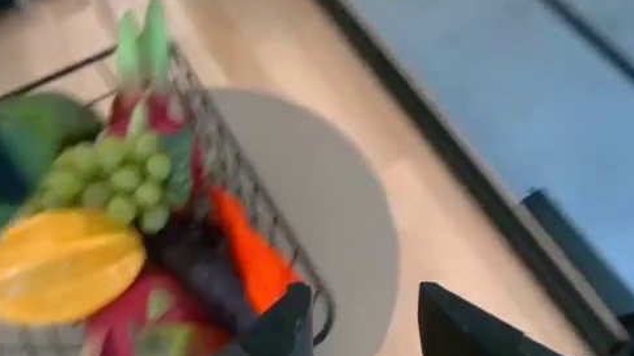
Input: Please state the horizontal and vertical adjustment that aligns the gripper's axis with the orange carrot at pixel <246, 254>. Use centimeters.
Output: 6.2 cm to the left, 6.6 cm down
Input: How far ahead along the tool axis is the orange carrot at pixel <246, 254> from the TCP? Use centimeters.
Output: 18.1 cm
